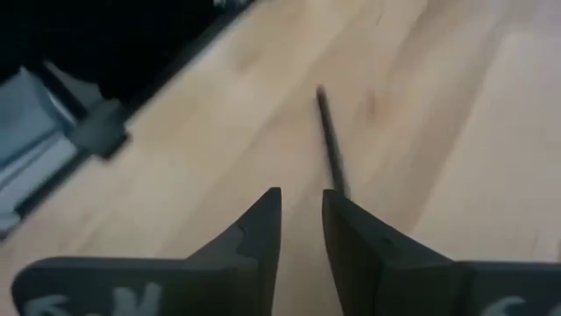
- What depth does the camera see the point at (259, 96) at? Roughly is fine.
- 0.19m.
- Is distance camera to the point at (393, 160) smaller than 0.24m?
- Yes.
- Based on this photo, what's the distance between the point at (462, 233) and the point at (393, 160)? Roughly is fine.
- 0.04m.
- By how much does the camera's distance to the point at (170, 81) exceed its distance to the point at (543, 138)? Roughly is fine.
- 0.11m.
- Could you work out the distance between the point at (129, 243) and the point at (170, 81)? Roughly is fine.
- 0.14m.
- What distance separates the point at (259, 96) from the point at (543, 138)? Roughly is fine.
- 0.15m.
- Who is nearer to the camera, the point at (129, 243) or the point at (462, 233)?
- The point at (462, 233).
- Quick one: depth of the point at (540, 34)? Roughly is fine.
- 0.16m.
